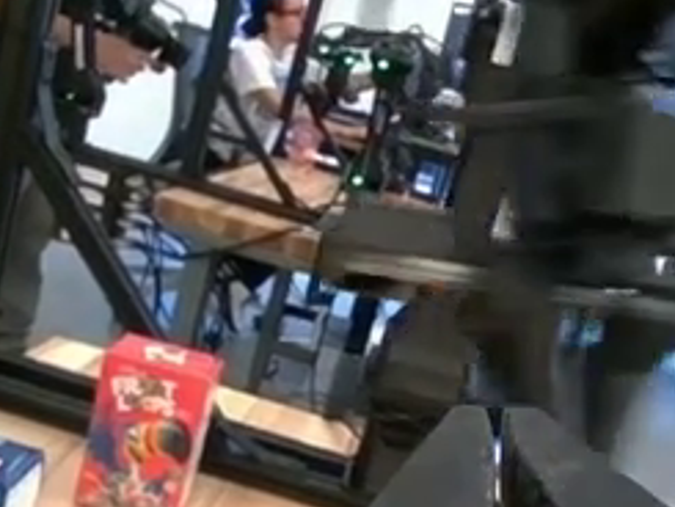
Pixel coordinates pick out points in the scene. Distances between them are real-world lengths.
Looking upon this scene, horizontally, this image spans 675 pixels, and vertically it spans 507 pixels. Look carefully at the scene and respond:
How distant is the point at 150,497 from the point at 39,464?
0.188 meters

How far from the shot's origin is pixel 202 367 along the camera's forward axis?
621 millimetres

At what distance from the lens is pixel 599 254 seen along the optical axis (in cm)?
29.1

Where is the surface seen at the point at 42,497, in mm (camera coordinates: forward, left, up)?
(645, 205, -172)

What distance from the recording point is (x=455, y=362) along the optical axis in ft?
2.219

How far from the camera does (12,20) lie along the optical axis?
68.5 centimetres

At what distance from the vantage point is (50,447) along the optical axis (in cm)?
71.5

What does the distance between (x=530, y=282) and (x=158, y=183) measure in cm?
161.6

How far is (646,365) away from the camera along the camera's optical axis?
297 mm

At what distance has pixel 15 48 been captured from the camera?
68.9 centimetres

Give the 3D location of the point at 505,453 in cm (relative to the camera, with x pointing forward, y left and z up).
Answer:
(9.1, -1.8, -2.1)

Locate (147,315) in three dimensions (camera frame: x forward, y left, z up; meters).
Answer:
(0.736, 0.150, -0.051)

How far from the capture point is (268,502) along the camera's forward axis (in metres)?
0.716

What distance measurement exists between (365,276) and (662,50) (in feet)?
0.419

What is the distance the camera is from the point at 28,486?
45.4 cm

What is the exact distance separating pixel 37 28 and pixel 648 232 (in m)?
0.535
